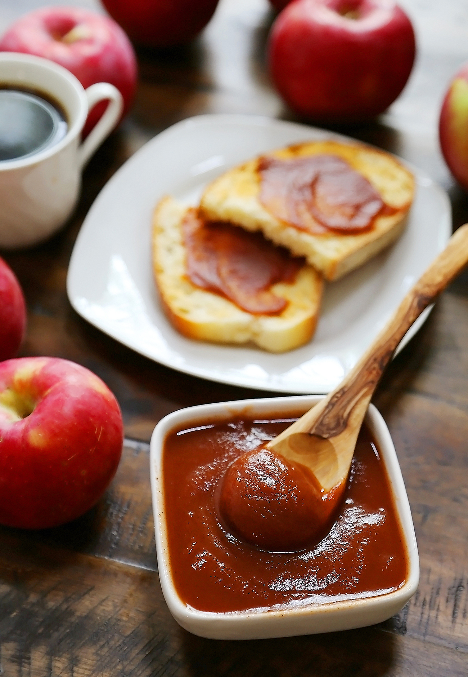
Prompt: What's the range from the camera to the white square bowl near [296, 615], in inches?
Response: 14.0

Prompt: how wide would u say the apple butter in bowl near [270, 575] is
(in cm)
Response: 9.4

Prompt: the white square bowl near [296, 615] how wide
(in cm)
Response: 10.3

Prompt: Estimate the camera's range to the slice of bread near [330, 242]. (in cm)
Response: 48.3

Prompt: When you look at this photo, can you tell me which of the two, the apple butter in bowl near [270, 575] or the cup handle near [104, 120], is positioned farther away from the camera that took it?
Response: cup handle

